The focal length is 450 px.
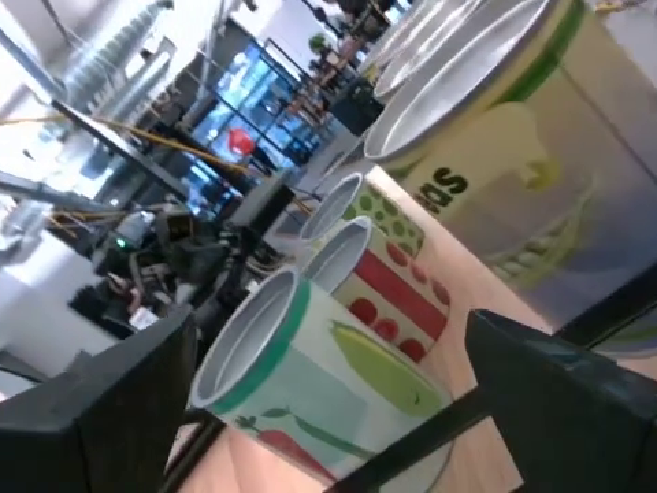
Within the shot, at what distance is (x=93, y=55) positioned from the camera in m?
3.820

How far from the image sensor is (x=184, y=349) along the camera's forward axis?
0.091m

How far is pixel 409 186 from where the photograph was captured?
133 mm

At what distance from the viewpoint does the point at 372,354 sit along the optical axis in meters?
0.169

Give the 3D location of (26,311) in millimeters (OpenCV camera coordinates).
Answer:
(-3088, 666, 4307)

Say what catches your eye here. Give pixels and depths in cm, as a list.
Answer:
- cans (314, 358): 15.2 cm

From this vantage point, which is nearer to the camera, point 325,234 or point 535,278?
point 535,278

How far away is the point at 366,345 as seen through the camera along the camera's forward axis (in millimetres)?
169

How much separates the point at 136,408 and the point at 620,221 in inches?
4.84

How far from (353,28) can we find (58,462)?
483.9cm

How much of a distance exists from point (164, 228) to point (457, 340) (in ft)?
1.673

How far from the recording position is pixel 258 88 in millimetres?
4349

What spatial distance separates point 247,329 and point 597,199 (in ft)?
0.453

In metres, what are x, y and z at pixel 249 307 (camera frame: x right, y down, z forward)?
(-0.036, 0.028, 0.200)

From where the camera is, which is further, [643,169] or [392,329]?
[392,329]

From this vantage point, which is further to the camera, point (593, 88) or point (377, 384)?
point (377, 384)

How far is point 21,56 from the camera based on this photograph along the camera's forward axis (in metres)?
3.316

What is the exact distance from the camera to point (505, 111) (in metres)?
0.109
